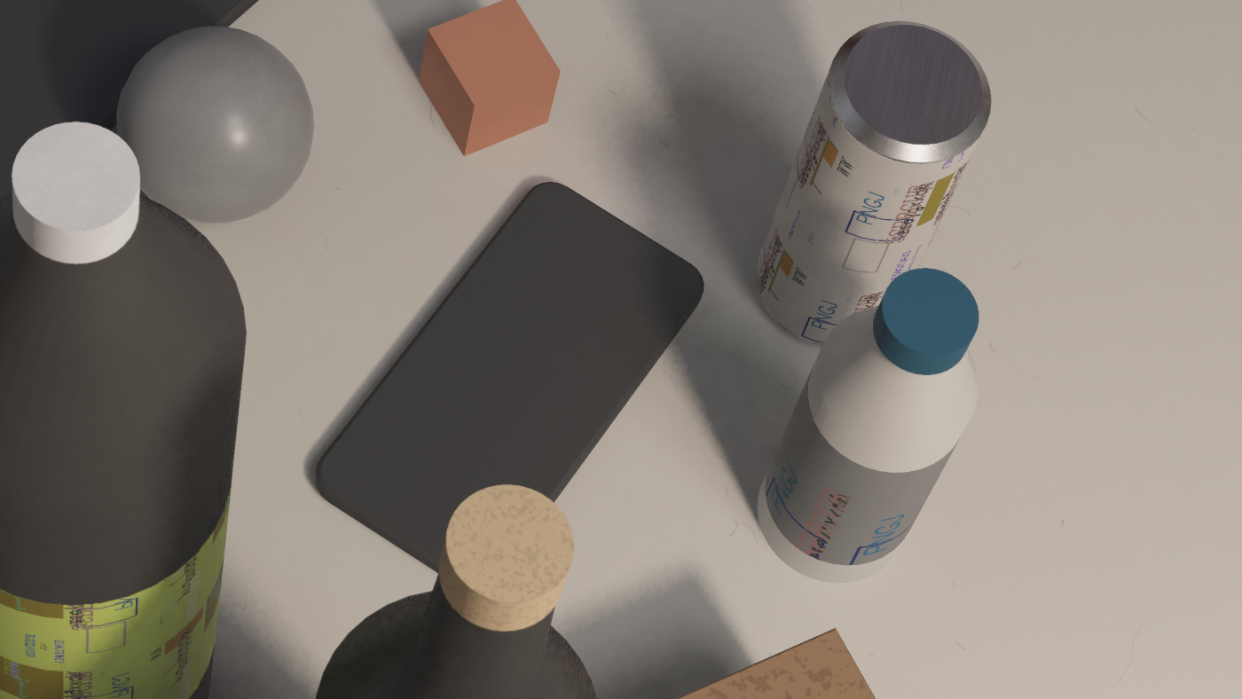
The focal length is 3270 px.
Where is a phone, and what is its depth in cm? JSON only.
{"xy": [511, 370], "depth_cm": 111.3}
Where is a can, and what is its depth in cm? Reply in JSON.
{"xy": [871, 174], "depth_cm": 104.2}
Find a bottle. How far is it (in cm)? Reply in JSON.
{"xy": [872, 429], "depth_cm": 101.1}
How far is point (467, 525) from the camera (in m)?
0.761
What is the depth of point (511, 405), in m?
1.107
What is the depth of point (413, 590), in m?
1.079
